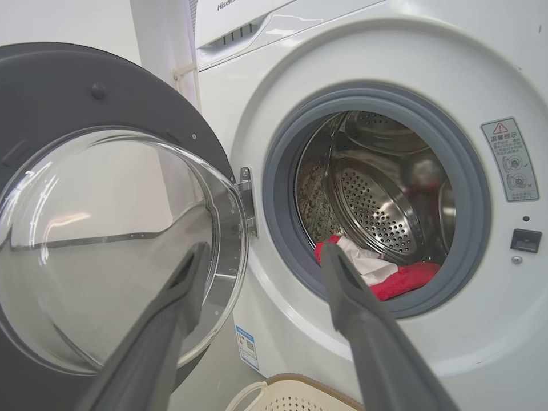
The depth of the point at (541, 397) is twenty-eight centimetres.
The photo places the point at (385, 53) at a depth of thirty-one centimetres.
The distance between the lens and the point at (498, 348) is thirty-one centimetres.
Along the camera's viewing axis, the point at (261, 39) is thirty-nine centimetres out.
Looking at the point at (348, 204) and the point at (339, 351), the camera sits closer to the point at (339, 351).
